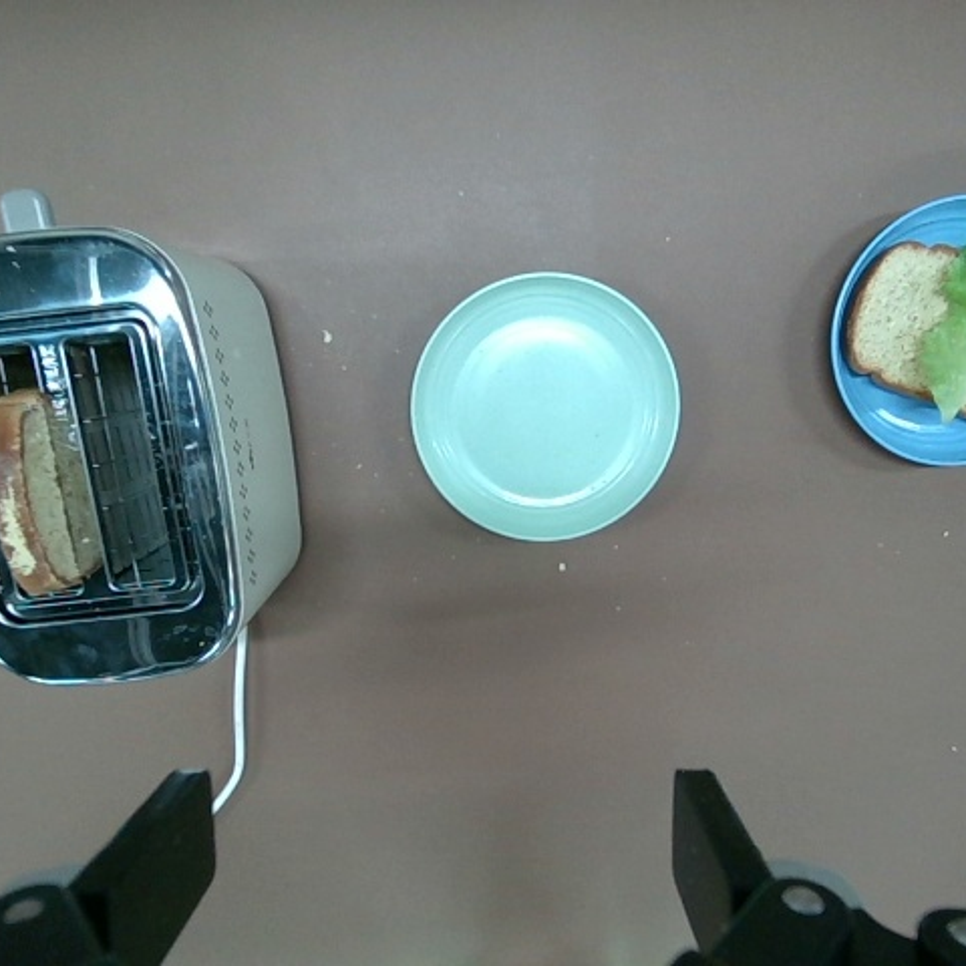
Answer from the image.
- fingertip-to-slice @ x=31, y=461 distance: 32cm
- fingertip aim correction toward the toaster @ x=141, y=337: 17cm left, 12cm up
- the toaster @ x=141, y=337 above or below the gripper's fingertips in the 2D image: above
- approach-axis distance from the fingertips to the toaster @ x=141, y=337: 25cm
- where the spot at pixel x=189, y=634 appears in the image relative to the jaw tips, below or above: above
